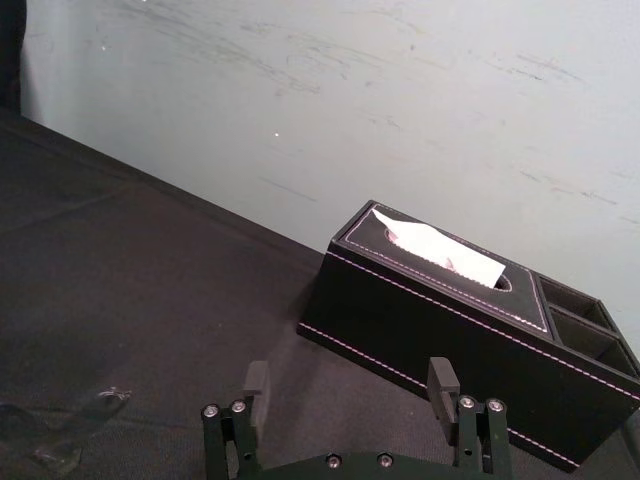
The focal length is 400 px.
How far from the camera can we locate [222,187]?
797mm

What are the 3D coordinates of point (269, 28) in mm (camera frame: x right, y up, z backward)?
(-91, 364, -653)

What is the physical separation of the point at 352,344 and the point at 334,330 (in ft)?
0.061

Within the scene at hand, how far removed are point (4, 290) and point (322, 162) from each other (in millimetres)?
517

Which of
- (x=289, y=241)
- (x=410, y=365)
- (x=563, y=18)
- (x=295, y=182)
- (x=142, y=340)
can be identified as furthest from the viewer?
(x=295, y=182)

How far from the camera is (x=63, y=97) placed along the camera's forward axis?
2.786 ft

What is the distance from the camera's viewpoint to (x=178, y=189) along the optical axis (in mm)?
497

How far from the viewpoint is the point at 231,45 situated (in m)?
0.685

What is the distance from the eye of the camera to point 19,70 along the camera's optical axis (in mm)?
717

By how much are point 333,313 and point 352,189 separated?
42.0cm

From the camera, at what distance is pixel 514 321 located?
278 mm

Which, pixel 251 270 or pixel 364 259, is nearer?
pixel 364 259

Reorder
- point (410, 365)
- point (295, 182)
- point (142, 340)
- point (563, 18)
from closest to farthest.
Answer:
point (142, 340)
point (410, 365)
point (563, 18)
point (295, 182)

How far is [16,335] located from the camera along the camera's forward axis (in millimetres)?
253

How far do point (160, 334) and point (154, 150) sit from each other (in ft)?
2.092

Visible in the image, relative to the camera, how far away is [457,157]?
2.059 ft

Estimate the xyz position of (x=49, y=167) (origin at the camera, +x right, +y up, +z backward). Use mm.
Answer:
(-315, 90, -447)

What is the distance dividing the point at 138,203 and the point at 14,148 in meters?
0.170

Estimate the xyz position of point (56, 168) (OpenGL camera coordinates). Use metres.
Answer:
(-0.308, 0.090, -0.450)

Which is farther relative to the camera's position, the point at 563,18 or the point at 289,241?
the point at 563,18

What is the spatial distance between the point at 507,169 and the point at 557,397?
41.9 centimetres

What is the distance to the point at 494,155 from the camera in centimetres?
60.8

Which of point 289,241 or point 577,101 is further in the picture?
point 577,101
